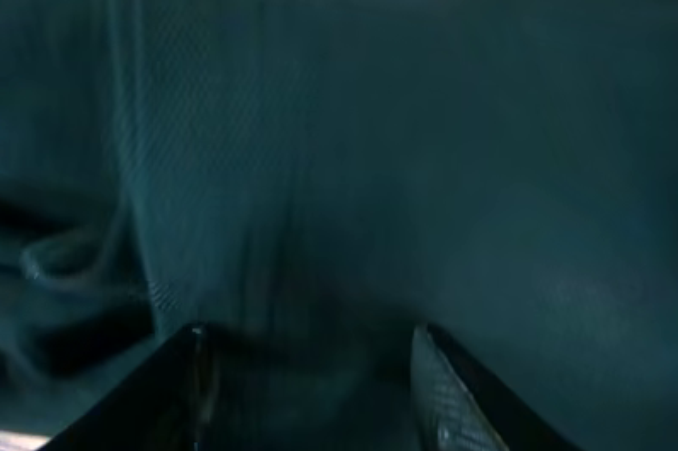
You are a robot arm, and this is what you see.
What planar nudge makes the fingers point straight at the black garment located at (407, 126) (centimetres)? Right 2.5 cm and up 1.5 cm
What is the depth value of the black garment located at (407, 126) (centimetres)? 14.8 cm
